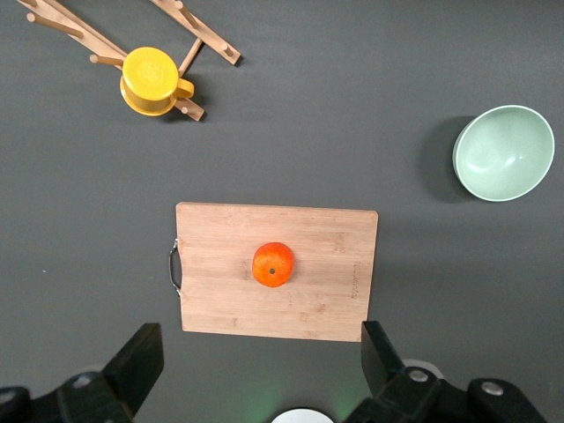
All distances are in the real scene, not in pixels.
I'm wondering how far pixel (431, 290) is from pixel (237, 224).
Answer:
13.9 in
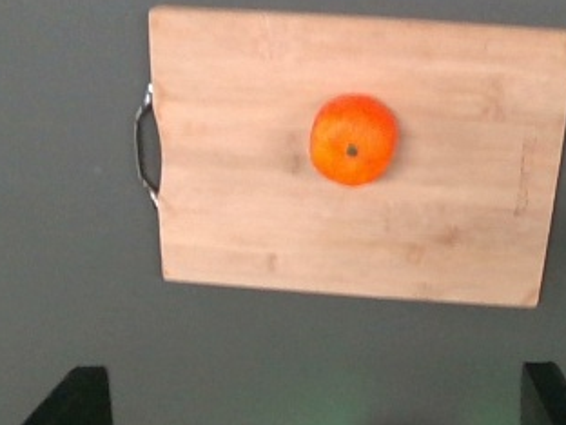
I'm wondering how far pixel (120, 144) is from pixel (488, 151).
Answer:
12.1 in
